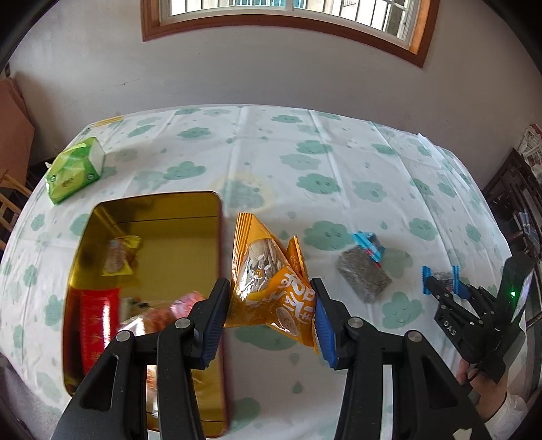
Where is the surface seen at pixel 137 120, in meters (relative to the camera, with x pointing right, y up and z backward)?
(-0.350, 0.291, -0.413)

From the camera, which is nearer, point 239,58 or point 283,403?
point 283,403

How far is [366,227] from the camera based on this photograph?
26.8cm

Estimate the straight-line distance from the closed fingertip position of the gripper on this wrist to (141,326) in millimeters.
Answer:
119

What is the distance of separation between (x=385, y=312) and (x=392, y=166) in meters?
0.297

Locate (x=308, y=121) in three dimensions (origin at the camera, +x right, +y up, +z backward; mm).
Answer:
(88, 245, -421)

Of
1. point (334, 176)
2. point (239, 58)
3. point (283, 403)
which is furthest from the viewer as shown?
point (239, 58)

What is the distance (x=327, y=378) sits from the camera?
0.535ft

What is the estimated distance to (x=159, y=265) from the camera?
0.709 feet

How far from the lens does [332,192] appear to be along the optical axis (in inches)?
11.76

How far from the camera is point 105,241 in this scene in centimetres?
21.8

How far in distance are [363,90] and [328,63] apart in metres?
0.256

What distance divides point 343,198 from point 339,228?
5.8 centimetres

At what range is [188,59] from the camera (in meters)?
0.759

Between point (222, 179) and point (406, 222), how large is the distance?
29.3cm

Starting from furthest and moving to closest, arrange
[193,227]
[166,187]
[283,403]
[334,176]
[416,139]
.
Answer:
[416,139], [334,176], [166,187], [193,227], [283,403]

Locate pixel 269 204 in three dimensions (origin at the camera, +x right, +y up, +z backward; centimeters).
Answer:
(0.0, 3.5, -27.7)

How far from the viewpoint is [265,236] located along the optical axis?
0.118m

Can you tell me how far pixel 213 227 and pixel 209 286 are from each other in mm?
74

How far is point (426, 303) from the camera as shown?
0.684 ft

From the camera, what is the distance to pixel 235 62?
0.799m

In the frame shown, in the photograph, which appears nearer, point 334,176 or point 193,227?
point 193,227

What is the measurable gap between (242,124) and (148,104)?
1.028m

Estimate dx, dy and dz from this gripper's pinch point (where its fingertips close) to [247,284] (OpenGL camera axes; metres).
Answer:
(-0.011, 0.007, 0.026)

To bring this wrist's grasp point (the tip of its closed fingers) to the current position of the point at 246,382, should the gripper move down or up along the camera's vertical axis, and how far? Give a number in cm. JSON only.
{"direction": "down", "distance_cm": 10.9}

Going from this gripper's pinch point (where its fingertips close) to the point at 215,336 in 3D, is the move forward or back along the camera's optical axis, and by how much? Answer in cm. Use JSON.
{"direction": "back", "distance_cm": 5.1}

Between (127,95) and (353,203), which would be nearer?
(353,203)
